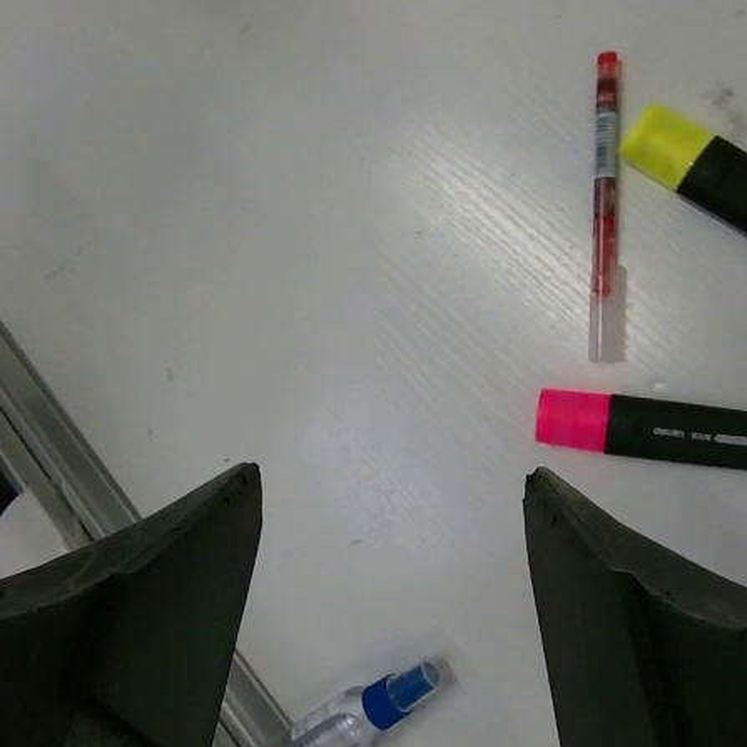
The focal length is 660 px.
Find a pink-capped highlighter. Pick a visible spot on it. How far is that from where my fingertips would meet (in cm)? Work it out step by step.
Where the fingertips would meet: pixel (390, 480), depth ~ 14.9 cm
Pink-capped highlighter: pixel (592, 421), depth ~ 29.2 cm
Forward = object depth - fingertip depth = 29.2 - 14.9 = 14.3 cm
Right of the fingertips ~ 8.4 cm
Down from the fingertips ~ -0.8 cm
Straight-line distance = sqrt(forward**2 + right**2 + down**2) = sqrt(14.3**2 + 8.4**2 + (-0.8)**2) = 16.6 cm
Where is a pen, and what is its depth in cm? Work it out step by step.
Position in the image: (607, 350)
Opposite edges: (605, 52), (605, 360)
Span in pixels = 360 - 52 = 308 px
Actual span ~ 14.1 cm
Distance = focal length * actual span / span in pixels = 660 * 14.1 / 308 = 30.2 cm
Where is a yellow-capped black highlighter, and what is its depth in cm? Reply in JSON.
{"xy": [686, 157], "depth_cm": 27.6}
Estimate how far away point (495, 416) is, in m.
0.33
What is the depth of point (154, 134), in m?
0.42
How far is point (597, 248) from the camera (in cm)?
30.2
